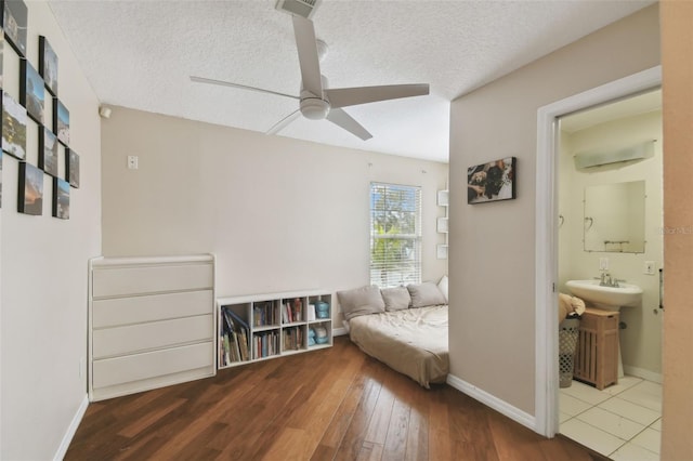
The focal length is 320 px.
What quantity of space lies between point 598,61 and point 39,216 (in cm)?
303

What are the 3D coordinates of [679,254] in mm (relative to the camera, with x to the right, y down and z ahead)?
(501, 37, 484)

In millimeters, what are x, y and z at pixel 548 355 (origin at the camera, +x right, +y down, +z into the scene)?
(1282, 794, 2041)

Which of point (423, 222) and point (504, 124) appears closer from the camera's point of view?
point (504, 124)

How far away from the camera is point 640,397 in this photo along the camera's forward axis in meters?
2.58

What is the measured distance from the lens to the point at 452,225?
275 cm

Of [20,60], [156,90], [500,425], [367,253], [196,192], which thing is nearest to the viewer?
[20,60]

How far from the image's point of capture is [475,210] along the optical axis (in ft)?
8.36

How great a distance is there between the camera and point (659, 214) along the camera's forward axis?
9.49 feet

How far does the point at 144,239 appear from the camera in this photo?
9.83 ft

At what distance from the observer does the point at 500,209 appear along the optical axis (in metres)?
2.35

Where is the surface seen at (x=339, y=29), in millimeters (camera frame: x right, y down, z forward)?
(-39, -1125, 1801)

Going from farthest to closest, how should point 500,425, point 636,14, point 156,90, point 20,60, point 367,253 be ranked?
1. point 367,253
2. point 156,90
3. point 500,425
4. point 636,14
5. point 20,60

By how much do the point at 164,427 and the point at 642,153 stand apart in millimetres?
4496

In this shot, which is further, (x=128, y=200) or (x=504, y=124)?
(x=128, y=200)

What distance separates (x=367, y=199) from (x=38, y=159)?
330 cm

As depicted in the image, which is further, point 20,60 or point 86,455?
point 86,455

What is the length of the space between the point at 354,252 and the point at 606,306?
2.64 metres

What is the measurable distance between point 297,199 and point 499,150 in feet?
7.43

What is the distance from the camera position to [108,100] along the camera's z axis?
2.78m

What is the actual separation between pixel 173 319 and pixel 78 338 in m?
0.65

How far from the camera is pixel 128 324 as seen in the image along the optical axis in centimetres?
259

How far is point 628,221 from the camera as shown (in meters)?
3.06
